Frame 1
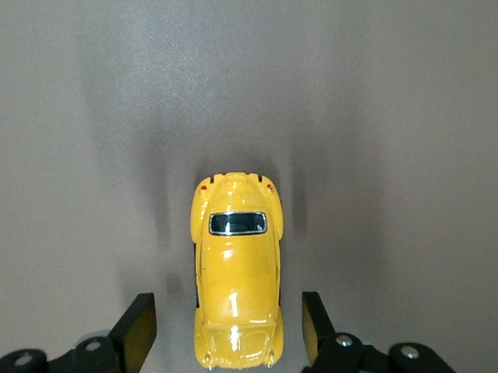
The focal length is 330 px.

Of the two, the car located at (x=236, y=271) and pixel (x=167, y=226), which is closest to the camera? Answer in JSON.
{"answer": "car located at (x=236, y=271)"}
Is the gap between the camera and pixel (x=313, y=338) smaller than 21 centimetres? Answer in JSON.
{"answer": true}
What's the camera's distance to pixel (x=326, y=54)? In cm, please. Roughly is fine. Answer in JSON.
{"answer_cm": 18}
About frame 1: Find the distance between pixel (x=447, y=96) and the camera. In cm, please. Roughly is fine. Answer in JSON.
{"answer_cm": 18}
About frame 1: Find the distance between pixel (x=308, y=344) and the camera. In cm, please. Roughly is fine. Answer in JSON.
{"answer_cm": 14}
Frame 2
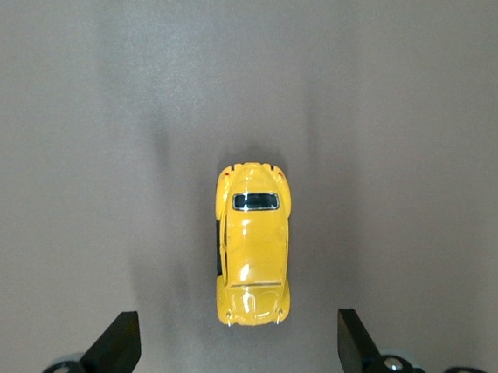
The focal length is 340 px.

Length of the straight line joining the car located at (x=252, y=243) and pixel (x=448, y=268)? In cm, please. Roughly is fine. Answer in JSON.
{"answer_cm": 16}
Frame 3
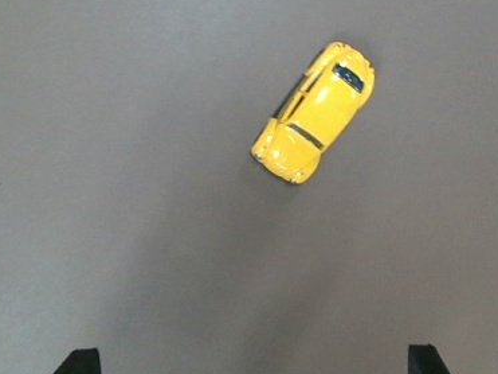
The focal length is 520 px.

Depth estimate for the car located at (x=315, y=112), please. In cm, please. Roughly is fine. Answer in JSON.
{"answer_cm": 36}
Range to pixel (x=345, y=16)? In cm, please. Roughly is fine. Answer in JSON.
{"answer_cm": 37}
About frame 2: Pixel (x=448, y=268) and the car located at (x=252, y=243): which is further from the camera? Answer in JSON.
{"answer": "pixel (x=448, y=268)"}
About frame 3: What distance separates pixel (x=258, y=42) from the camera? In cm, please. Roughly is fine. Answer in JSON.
{"answer_cm": 37}
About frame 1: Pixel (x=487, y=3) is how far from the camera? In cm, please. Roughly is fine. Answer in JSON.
{"answer_cm": 17}
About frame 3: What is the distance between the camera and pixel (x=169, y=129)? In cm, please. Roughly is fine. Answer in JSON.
{"answer_cm": 39}
